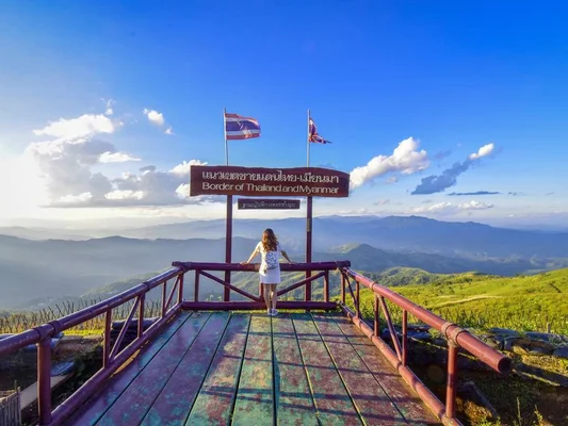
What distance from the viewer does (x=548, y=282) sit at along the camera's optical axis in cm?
4495

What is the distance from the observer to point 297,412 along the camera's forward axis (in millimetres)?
3901

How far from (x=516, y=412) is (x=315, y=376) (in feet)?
16.2

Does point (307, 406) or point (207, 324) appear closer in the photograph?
point (307, 406)

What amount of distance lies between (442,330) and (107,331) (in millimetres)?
4199

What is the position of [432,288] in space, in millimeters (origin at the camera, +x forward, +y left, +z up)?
(56433, -24107, -12299)

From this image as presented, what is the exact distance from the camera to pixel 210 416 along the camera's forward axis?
3749mm

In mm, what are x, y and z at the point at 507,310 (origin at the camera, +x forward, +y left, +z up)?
(20940, -13446, -5884)

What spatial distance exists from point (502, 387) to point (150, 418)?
725cm

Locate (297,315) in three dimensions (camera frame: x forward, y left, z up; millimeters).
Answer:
(8057, -317, -2428)

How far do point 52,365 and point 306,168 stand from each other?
7818mm

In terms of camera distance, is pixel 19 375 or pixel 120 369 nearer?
pixel 120 369

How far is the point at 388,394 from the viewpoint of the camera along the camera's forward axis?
4365 millimetres

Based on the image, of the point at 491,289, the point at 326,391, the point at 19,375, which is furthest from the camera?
the point at 491,289

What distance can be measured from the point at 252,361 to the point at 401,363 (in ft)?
7.29

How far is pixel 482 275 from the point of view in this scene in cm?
7991

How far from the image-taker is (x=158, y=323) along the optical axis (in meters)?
6.69

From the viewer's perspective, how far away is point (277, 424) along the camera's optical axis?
366 cm

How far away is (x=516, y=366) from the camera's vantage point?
23.9ft

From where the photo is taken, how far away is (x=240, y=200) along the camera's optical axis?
995 cm

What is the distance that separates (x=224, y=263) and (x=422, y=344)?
5214 millimetres

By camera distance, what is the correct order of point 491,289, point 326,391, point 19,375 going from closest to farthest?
point 326,391, point 19,375, point 491,289

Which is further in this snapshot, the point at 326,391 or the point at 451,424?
the point at 326,391
